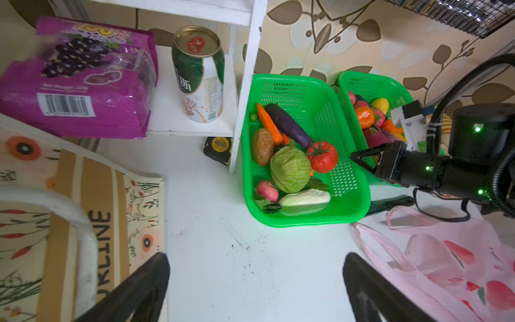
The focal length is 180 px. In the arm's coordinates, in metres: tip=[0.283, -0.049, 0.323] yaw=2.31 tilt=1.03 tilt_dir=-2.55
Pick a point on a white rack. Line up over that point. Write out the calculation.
White rack: pixel (244, 12)
Where the gripper would land: (219, 274)
Gap right in the image ≈ -0.016 m, after correcting for the viewing angle (in raw pixels, the point is right of the landing spot)
Gap up in the image ≈ 0.188 m
Image right, in the arm's axes = (cos(yaw), sin(yaw)) = (cos(2.31), sin(2.31)) = (-0.674, 0.739)
Image up, in the arm's axes = (-sin(yaw), cos(yaw)) = (-0.739, -0.674)
Move = gap right × image right + gap up × image up = -0.016 × (-0.674, 0.739) + 0.188 × (-0.739, -0.674) = (-0.128, -0.139) m
Goal = tip + move = (0.283, -0.049) + (-0.128, -0.139) = (0.155, -0.188) m
Length of the move = √((-0.128)² + (-0.139)²) = 0.189 m
Already lined up (within 0.02 m)? 0.189 ≥ 0.02, so no
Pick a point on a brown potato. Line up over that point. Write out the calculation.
Brown potato: pixel (261, 144)
Where the gripper would land: (219, 274)
Gap right in the image ≈ 0.072 m
Gap up in the image ≈ 0.248 m
Image right, in the arm's axes = (cos(yaw), sin(yaw)) = (cos(2.31), sin(2.31)) = (-0.674, 0.739)
Image up, in the arm's axes = (-sin(yaw), cos(yaw)) = (-0.739, -0.674)
Move = gap right × image right + gap up × image up = 0.072 × (-0.674, 0.739) + 0.248 × (-0.739, -0.674) = (-0.232, -0.114) m
Goal = tip + move = (0.283, -0.049) + (-0.232, -0.114) = (0.051, -0.163) m
Length of the move = √((-0.232)² + (-0.114)²) = 0.258 m
Already lined up (within 0.02 m)? 0.258 ≥ 0.02, so no
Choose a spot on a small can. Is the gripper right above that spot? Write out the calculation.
Small can: pixel (197, 52)
Where the gripper would land: (219, 274)
Gap right in the image ≈ -0.062 m
Gap up in the image ≈ 0.208 m
Image right, in the arm's axes = (cos(yaw), sin(yaw)) = (cos(2.31), sin(2.31)) = (-0.674, 0.739)
Image up, in the arm's axes = (-sin(yaw), cos(yaw)) = (-0.739, -0.674)
Move = gap right × image right + gap up × image up = -0.062 × (-0.674, 0.739) + 0.208 × (-0.739, -0.674) = (-0.112, -0.186) m
Goal = tip + move = (0.283, -0.049) + (-0.112, -0.186) = (0.171, -0.235) m
Length of the move = √((-0.112)² + (-0.186)²) = 0.217 m
Lined up (within 0.02 m)? 0.217 ≥ 0.02, so no
